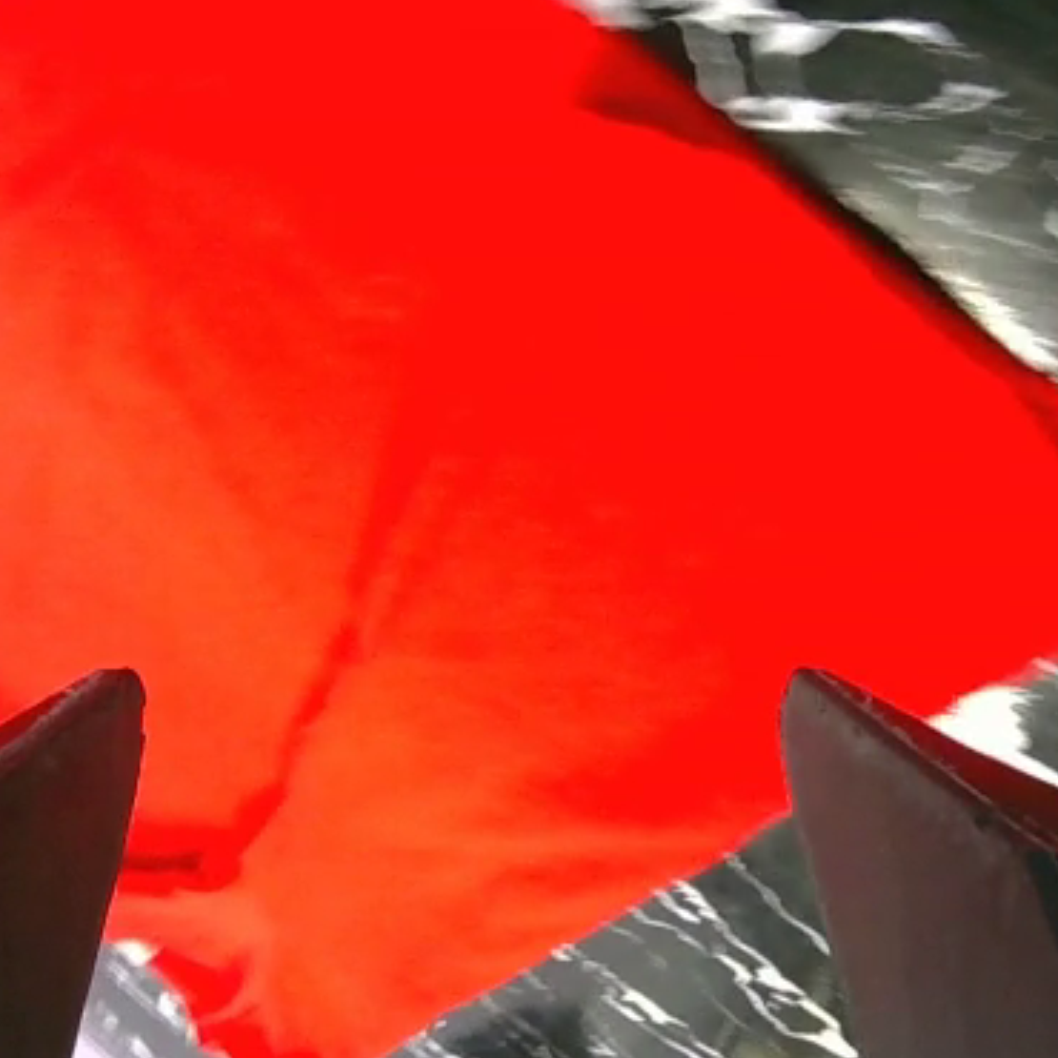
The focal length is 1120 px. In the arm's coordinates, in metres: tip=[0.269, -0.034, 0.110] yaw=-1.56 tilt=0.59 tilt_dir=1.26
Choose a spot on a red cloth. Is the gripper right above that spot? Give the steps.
Red cloth: at (298, 333)
Going straight down, the gripper lands at: (735, 366)
Error right in the image ≈ -0.106 m
Error up in the image ≈ -0.023 m, after correcting for the viewing angle (in raw pixels, the point is above the landing spot)
Image right, in the arm's axes = (cos(yaw), sin(yaw)) = (cos(-1.56), sin(-1.56)) = (0.011, -1.000)
Image up, in the arm's axes = (-sin(yaw), cos(yaw)) = (1.000, 0.011)
Move = error right × image right + error up × image up = -0.106 × (0.011, -1.000) + (-0.023) × (1.000, 0.011) = (-0.024, 0.106) m
New position = tip + move = (0.269, -0.034) + (-0.024, 0.106) = (0.245, 0.072) m
Distance to move = √((-0.024)² + 0.106²) = 0.109 m
Lined up (within 0.02 m)? 0.109 ≥ 0.02, so no
